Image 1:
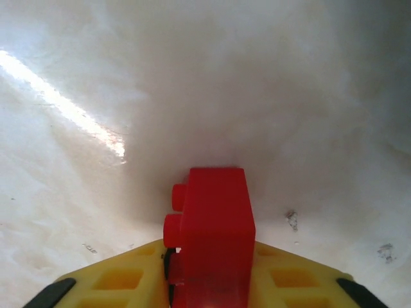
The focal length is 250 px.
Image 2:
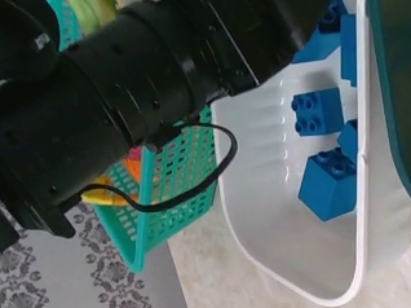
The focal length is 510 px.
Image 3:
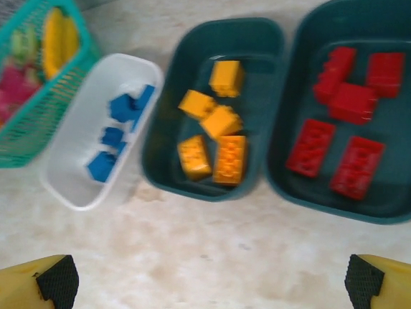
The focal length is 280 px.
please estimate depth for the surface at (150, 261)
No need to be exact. The estimated depth of the surface at (150, 261) from the camera is 0.40m.
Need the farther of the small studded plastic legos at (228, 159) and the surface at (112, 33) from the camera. Between the surface at (112, 33) and the small studded plastic legos at (228, 159), the one that lies farther from the camera is the surface at (112, 33).
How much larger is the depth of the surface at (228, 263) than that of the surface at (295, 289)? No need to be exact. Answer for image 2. Seen from the camera, the surface at (228, 263) lies further off than the surface at (295, 289) by about 0.24m.
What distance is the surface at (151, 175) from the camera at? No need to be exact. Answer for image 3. The depth at the surface at (151, 175) is 0.37m.
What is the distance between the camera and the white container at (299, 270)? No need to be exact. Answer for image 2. Measured from the camera, the white container at (299, 270) is 0.37m away.
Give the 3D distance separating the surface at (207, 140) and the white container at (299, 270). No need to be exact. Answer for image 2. The segment joining the surface at (207, 140) and the white container at (299, 270) has a length of 0.18m.
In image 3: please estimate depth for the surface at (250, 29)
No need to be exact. Looking through the camera, the surface at (250, 29) is about 0.38m away.
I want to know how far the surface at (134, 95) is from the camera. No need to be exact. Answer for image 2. Measured from the camera, the surface at (134, 95) is 0.24m away.
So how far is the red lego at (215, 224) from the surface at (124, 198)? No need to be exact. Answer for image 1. The distance from the red lego at (215, 224) to the surface at (124, 198) is 0.05m.
